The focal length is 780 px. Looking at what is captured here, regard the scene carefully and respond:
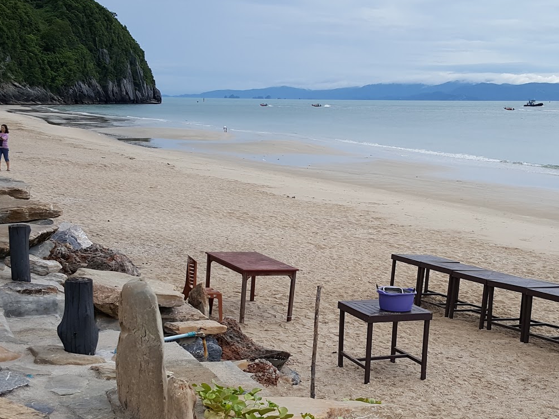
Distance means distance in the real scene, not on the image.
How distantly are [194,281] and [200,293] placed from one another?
2.35 ft

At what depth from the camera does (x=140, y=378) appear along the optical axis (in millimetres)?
3786

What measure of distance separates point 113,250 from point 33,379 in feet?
21.5

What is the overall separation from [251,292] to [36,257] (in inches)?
101

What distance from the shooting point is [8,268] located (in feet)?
23.5

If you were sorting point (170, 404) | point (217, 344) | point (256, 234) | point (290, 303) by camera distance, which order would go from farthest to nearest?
point (256, 234) → point (290, 303) → point (217, 344) → point (170, 404)

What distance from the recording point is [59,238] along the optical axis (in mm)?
9524

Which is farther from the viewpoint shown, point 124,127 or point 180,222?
point 124,127

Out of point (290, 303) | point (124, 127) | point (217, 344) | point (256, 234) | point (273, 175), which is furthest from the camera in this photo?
point (124, 127)

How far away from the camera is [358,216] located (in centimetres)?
1674

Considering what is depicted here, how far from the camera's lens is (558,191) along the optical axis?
25.2 m

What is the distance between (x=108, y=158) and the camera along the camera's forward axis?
1057 inches

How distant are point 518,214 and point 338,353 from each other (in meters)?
13.0

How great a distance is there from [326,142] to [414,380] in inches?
1776

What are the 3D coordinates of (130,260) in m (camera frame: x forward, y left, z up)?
(9.87, 1.87, -0.65)

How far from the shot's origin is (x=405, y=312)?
7005mm

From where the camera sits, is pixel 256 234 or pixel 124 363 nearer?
pixel 124 363

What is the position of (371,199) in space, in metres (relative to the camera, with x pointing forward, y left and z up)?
(20.53, -2.43, 0.28)

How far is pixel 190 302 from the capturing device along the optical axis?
8.04 m

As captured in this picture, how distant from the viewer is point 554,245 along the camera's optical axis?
14.4 metres

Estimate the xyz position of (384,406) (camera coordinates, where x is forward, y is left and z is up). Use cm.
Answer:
(598, -82, -154)

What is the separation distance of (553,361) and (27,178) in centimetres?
1452

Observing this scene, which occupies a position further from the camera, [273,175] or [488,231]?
[273,175]
